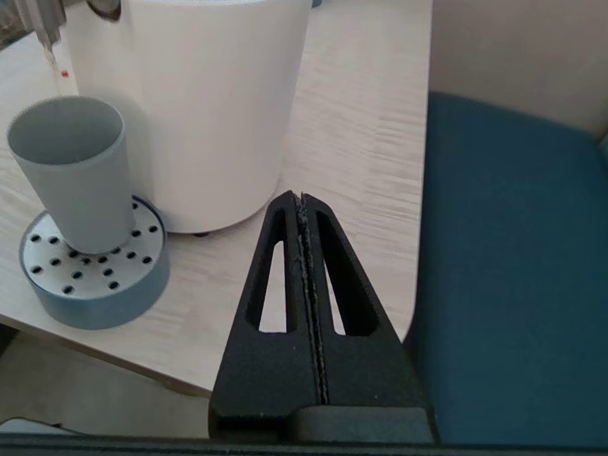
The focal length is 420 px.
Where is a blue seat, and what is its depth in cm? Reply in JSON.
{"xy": [539, 338], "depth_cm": 72.1}
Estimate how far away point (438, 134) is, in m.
1.098
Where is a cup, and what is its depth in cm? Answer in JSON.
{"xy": [66, 132], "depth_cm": 31.1}
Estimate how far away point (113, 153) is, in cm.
27.3
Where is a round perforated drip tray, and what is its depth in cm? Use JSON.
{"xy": [98, 289], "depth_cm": 32.6}
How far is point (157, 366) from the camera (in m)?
0.337
